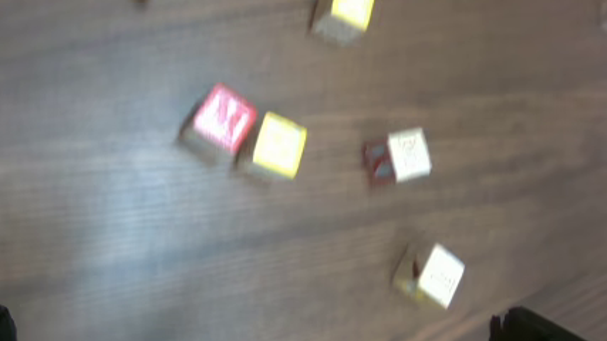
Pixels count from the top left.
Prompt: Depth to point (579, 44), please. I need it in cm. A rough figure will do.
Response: 48

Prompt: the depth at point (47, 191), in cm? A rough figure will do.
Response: 24

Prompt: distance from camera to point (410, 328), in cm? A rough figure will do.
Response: 34

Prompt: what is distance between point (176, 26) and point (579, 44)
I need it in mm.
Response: 394

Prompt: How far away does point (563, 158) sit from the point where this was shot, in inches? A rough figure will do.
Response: 17

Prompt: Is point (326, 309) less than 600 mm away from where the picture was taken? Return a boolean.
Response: true

